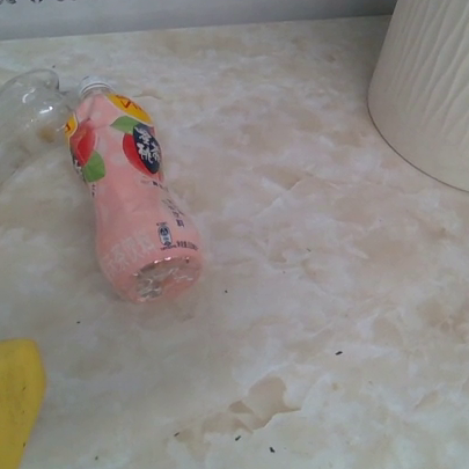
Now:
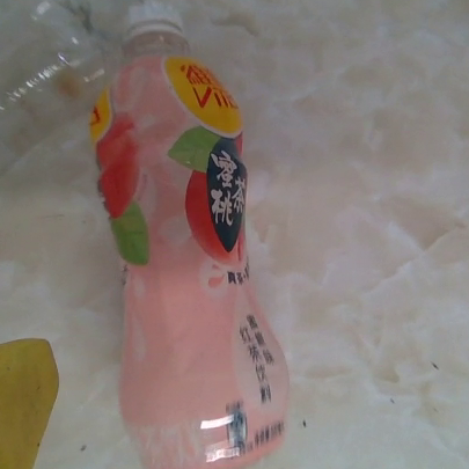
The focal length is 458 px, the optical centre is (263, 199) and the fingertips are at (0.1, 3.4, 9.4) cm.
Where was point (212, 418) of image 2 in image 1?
[149, 228]
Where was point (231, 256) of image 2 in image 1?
[154, 176]
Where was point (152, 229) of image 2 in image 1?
[105, 160]
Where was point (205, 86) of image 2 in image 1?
[127, 100]
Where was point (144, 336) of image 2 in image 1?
[107, 208]
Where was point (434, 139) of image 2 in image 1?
[283, 134]
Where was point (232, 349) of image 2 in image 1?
[157, 204]
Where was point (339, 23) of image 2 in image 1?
[211, 87]
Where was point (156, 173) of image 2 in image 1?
[105, 135]
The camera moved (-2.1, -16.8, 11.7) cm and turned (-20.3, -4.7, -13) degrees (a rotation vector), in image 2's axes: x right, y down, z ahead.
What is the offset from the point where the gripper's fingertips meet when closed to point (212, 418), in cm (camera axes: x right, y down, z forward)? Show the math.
In image 1: (149, 228)
Lens distortion: small
Corrected for the turn = (149, 228) rotated by (20.3, 4.7, 13) degrees = (199, 40)
Shift in y = 40 - 418 = -378 px
Pixels from centre = 40 - 199 = -159 px
Depth = (focal length × move down - pixels from centre × move ahead) / shift = (458 × (-16.8) - (-159) × 11.7) / (-378) = (-7694.4 - (-1860.3)) / (-378) = -5834.1 / (-378) = 15.4 cm
Right of the camera = (x - centre x) × depth / focal length = (212 - 263) × 15.4 / 458 = -1.7 cm
Down from the camera = (y - centre y) × depth / focal length = (418 - 199) × 15.4 / 458 = 7.4 cm
Offset = (right, down, depth) - fingertips = (-1.7, 7.4, 15.4) - (0.1, 3.4, 9.4) = (-1.8, 4.0, 6.0) cm
Would the fingertips close on that exact spot? no
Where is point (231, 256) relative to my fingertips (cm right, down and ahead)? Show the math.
In image 1: (154, 176)
Lens distortion: small
Corrected for the turn = (154, 176) rotated by (20.3, 4.7, 13) degrees = (213, -16)
Shift in y = -16 - 256 = -272 px
Pixels from centre = -16 - 199 = -215 px
Depth = (focal length × move down - pixels from centre × move ahead) / shift = (458 × (-16.8) - (-215) × 11.7) / (-272) = (-7694.4 - (-2515.5)) / (-272) = -5178.9 / (-272) = 19.0 cm
Right of the camera = (x - centre x) × depth / focal length = (231 - 263) × 19.0 / 458 = -1.3 cm
Down from the camera = (y - centre y) × depth / focal length = (256 - 199) × 19.0 / 458 = 2.4 cm
Offset = (right, down, depth) - fingertips = (-1.3, 2.4, 19.0) - (0.1, 3.4, 9.4) = (-1.4, -1.0, 9.6) cm
Would the fingertips close on that exact spot? no
